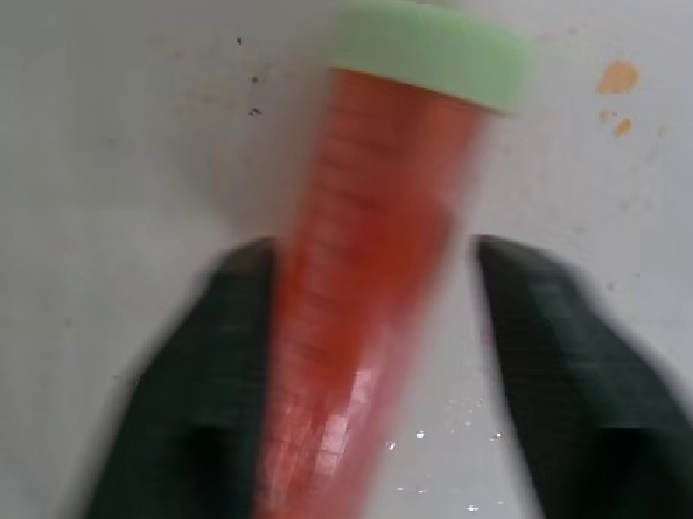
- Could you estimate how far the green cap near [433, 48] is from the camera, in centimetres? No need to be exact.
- 9 cm
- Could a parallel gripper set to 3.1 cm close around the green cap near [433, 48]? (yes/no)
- yes
